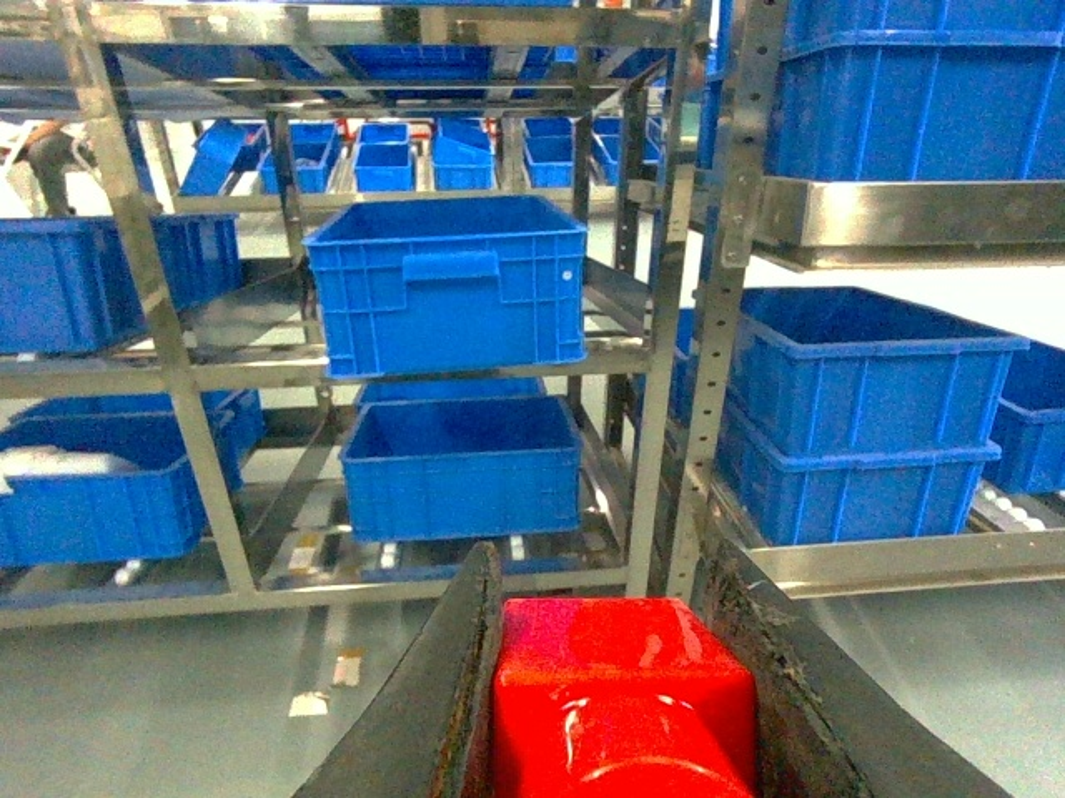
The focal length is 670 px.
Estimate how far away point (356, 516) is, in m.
1.176
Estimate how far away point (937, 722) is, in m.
1.197
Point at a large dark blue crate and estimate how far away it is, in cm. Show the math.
Pixel: (430, 283)
Edges: (318, 292), (582, 276)
Size in pixels = √((582 - 318)² + (292 - 276)²) = 264 px
Real size ≈ 30.2 cm
Depth = focal length · real size / size in pixels = 670 · 30.2 / 264 = 76.6 cm
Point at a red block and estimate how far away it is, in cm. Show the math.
Pixel: (623, 699)
Edges: (495, 698), (754, 698)
Size in pixels = 754 - 495 = 259 px
Real size ≈ 3.0 cm
Depth = focal length · real size / size in pixels = 670 · 3.0 / 259 = 7.8 cm
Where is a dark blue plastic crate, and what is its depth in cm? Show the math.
Pixel: (468, 466)
Edges: (345, 474), (578, 463)
Size in pixels = √((578 - 345)² + (474 - 463)²) = 233 px
Real size ≈ 39.9 cm
Depth = focal length · real size / size in pixels = 670 · 39.9 / 233 = 114.7 cm
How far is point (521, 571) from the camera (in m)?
1.144
